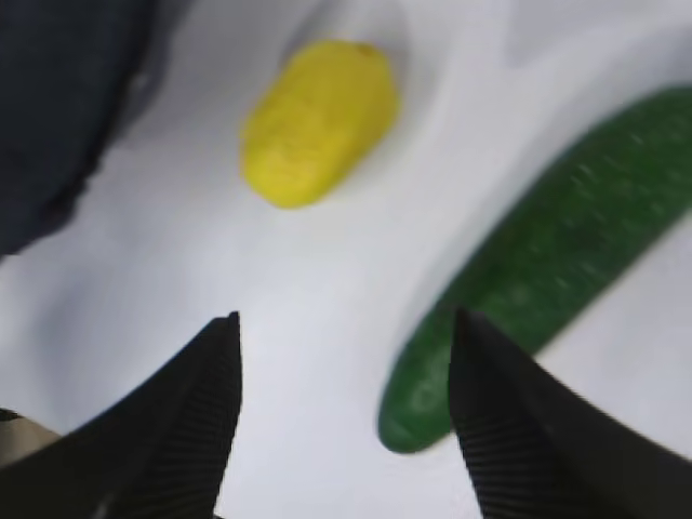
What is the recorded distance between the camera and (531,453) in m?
0.076

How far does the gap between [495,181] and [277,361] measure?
0.527ft

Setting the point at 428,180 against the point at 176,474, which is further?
the point at 428,180

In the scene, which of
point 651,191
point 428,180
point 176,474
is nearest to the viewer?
point 176,474

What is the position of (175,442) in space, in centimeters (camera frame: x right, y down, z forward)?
(-2.5, 3.0, 7.9)

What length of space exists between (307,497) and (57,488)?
269 millimetres

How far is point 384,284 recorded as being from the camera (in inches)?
10.61

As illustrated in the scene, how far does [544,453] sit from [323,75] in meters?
0.169

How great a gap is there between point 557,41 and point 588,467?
0.657 ft

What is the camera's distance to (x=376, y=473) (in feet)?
0.916

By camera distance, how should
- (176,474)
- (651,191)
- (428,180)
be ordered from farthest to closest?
(428,180) > (651,191) > (176,474)

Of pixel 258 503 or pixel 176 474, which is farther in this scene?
pixel 258 503

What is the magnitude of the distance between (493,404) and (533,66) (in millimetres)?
178

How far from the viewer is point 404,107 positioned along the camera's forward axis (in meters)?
0.257

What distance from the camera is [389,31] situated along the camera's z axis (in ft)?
0.843

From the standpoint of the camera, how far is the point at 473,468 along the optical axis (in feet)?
0.347

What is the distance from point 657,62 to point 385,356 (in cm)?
17.5

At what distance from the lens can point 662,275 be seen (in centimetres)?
20.5

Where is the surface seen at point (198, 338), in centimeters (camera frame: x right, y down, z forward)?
(-2.9, 1.9, 10.4)

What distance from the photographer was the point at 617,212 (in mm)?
187

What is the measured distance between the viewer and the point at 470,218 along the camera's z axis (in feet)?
0.795

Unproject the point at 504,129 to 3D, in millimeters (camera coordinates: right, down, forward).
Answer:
(68, -49, 234)

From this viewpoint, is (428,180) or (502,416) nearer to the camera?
(502,416)
